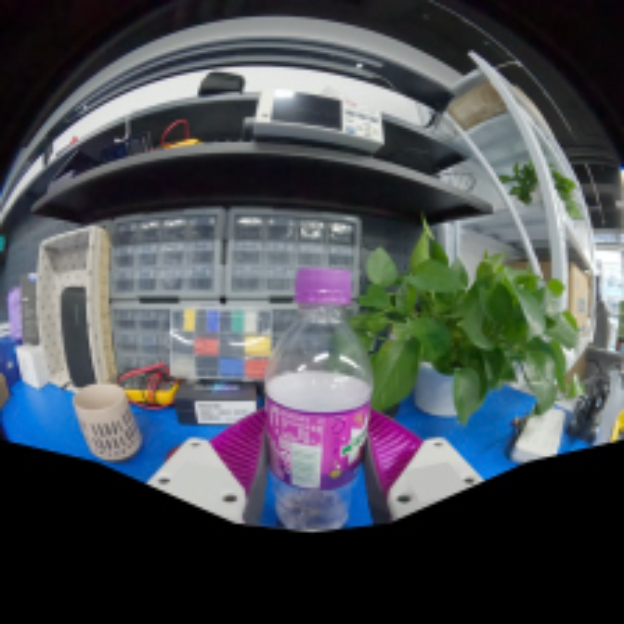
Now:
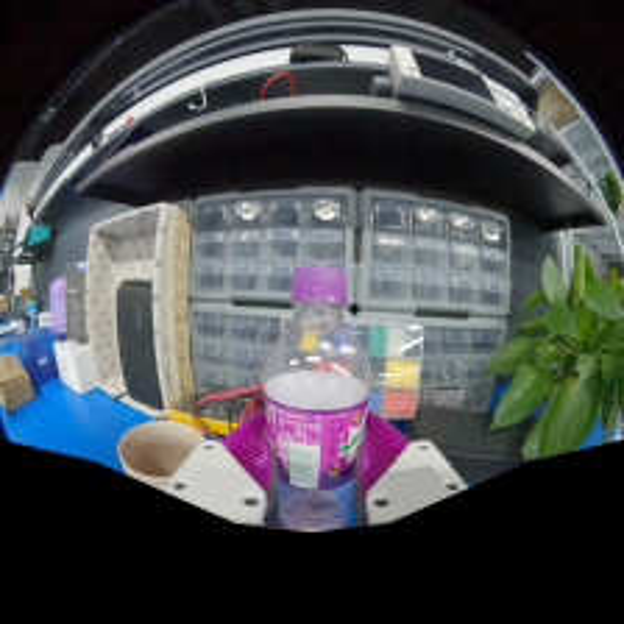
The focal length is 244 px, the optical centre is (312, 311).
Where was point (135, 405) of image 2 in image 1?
[76, 390]
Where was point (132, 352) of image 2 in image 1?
[73, 344]
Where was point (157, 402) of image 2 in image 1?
[92, 380]
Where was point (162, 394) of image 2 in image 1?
[95, 373]
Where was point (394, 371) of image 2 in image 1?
[251, 345]
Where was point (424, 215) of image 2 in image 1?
[278, 224]
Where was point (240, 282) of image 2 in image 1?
[144, 284]
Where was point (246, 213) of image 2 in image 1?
[148, 230]
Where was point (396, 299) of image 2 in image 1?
[254, 291]
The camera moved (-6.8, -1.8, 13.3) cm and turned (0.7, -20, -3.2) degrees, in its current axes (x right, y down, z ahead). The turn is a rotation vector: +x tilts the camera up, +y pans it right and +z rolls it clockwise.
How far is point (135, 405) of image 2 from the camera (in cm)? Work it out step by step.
In image 1: (76, 390)
Lens distortion: too large to triangulate
Depth ≈ 32.9 cm
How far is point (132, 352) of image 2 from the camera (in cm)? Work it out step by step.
In image 1: (73, 344)
Lens distortion: too large to triangulate
Depth ≈ 31.4 cm
